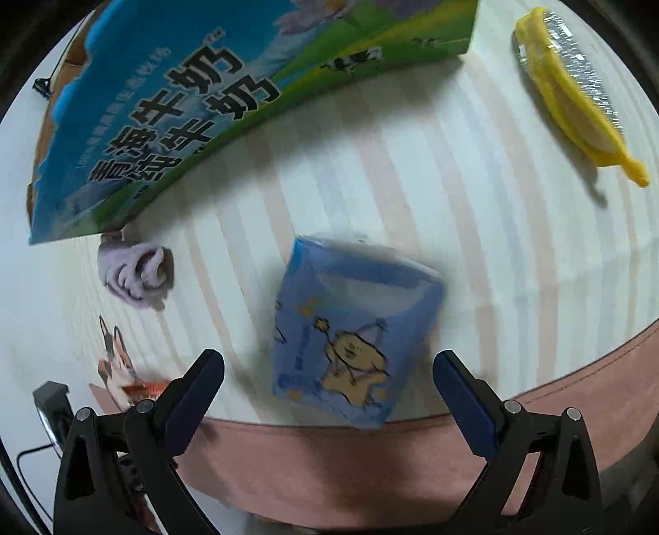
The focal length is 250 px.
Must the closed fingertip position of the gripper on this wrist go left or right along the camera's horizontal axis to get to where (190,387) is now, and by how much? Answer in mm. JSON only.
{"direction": "left", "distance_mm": 50}

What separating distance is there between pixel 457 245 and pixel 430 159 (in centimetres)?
5.1

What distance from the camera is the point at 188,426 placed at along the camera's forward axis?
0.067 m

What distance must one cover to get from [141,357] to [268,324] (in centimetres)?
22.7

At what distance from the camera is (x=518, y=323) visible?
12.9 centimetres

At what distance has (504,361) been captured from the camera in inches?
5.39

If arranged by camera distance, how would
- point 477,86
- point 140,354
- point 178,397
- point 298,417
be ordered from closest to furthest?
point 178,397, point 477,86, point 298,417, point 140,354

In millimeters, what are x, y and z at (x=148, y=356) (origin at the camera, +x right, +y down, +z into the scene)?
(-223, 95, 247)

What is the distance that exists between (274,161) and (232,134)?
0.118 feet

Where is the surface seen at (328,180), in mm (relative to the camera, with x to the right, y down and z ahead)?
(0, -57, 138)

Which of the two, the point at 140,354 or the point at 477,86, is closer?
the point at 477,86

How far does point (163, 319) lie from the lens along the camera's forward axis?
217 mm

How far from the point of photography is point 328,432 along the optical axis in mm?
184

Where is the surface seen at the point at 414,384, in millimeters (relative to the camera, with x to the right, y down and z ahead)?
(59, 72, 158)

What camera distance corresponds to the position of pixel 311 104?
0.128 m

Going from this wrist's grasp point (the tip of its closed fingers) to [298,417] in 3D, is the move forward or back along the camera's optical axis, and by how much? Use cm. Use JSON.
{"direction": "forward", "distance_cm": 6.4}

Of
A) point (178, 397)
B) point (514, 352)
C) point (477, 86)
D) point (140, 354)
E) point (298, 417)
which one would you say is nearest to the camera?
point (178, 397)

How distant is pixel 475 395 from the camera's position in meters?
0.070

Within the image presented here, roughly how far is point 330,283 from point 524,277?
0.120 meters

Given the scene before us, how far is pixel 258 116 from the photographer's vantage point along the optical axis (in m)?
0.128

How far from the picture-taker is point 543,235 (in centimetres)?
11.3

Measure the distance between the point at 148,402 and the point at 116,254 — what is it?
0.578 ft

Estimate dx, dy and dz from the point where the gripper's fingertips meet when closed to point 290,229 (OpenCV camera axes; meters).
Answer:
(-0.025, -0.068, 0.026)

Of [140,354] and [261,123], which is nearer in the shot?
[261,123]

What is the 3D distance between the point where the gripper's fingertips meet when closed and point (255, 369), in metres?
0.094

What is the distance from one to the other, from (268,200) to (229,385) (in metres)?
0.166
